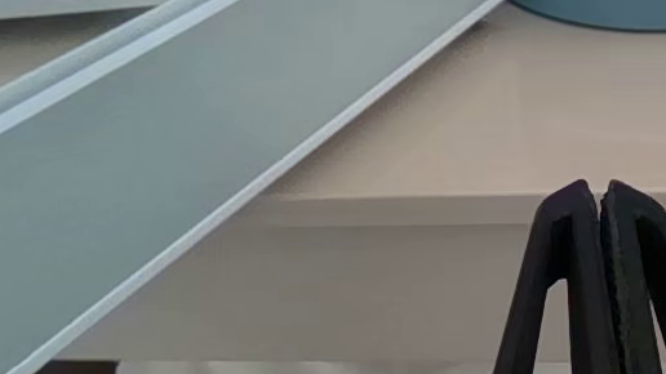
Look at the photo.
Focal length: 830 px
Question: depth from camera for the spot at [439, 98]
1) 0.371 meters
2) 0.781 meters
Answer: 1) 0.371 meters

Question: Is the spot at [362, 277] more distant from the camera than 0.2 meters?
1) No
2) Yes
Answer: 2) Yes

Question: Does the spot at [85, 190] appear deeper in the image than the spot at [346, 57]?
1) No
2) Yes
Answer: 1) No

